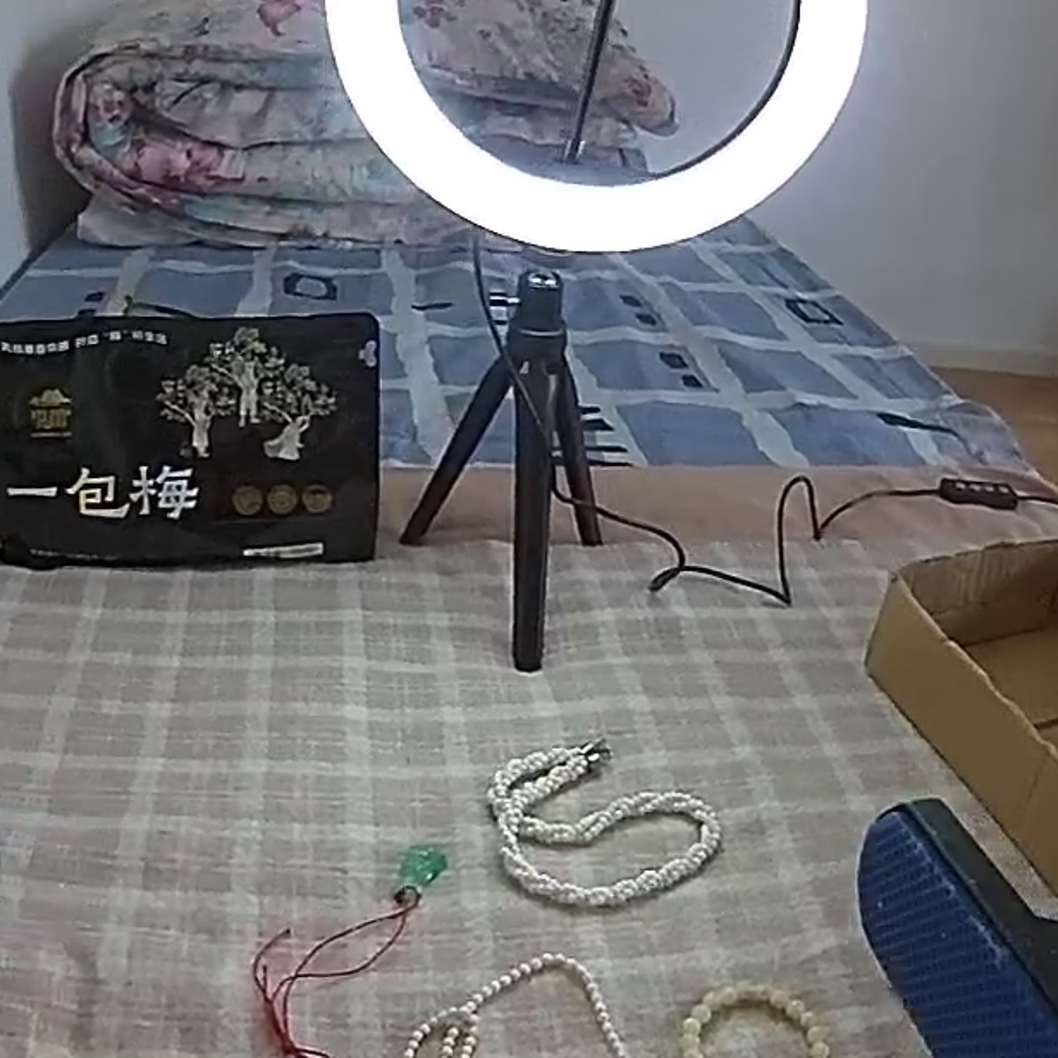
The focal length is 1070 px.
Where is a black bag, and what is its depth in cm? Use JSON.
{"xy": [164, 441], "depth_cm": 58.8}
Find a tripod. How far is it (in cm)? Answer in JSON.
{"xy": [527, 370], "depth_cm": 55.1}
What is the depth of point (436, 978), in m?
0.38
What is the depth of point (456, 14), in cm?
114.3
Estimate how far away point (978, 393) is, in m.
1.82
